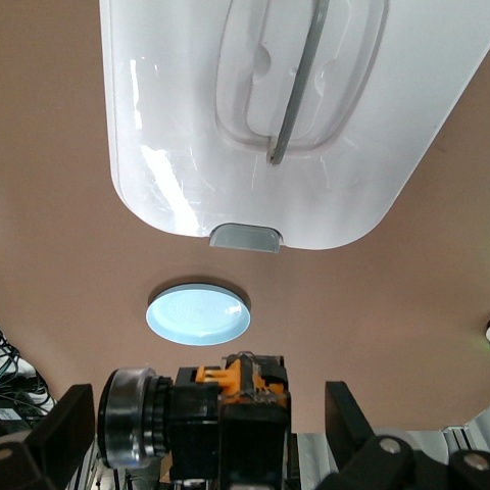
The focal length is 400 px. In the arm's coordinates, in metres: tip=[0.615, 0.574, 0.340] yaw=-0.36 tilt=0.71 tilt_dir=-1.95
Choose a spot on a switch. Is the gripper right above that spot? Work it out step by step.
Switch: pixel (224, 407)
Where the gripper would land: (209, 390)
Gap right in the image ≈ 0.007 m
Gap up in the image ≈ 0.021 m, ignoring height (the point only appears below the landing spot because of the viewpoint)
Image right, in the arm's axes = (cos(yaw), sin(yaw)) = (cos(-0.36), sin(-0.36)) = (0.936, -0.352)
Image up, in the arm's axes = (-sin(yaw), cos(yaw)) = (0.352, 0.936)
Move = gap right · image right + gap up · image up = 0.007 · (0.936, -0.352) + 0.021 · (0.352, 0.936) = (0.014, 0.017) m
Goal = tip + move = (0.615, 0.574) + (0.014, 0.017) = (0.629, 0.591) m
Length of the move = √(0.014² + 0.017²) = 0.022 m
Lined up (within 0.02 m)? 0.022 ≥ 0.02, so no
